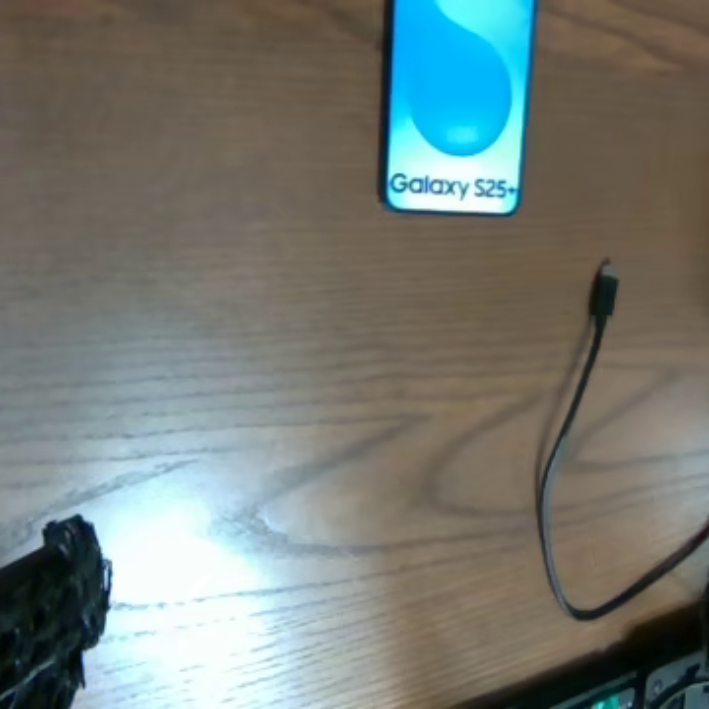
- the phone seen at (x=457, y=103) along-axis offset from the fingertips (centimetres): 24.7
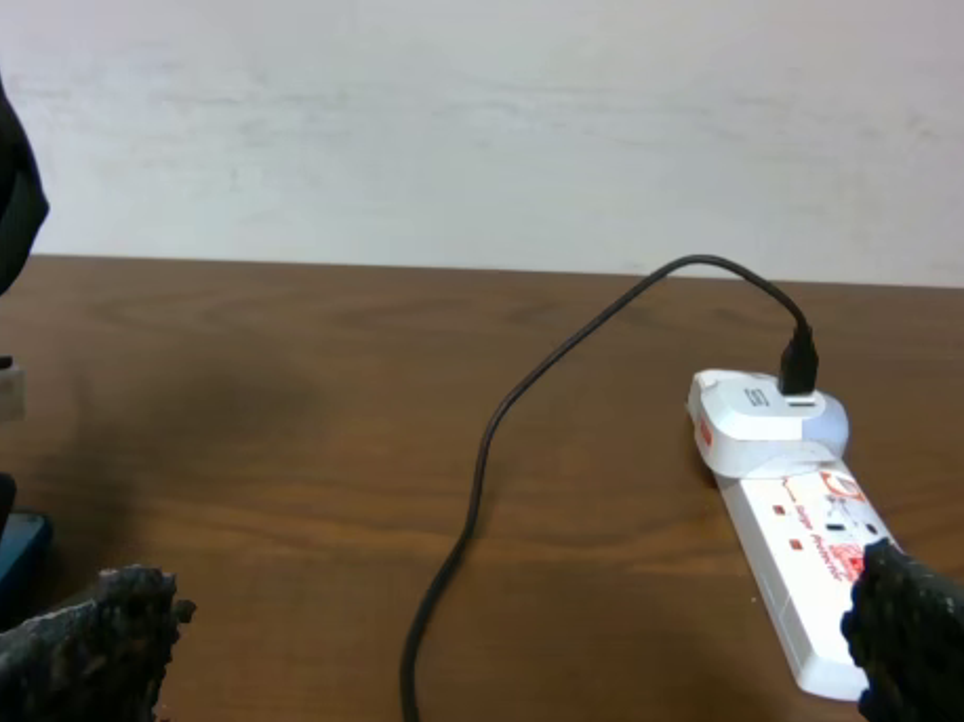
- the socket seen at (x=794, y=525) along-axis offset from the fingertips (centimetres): 18.1
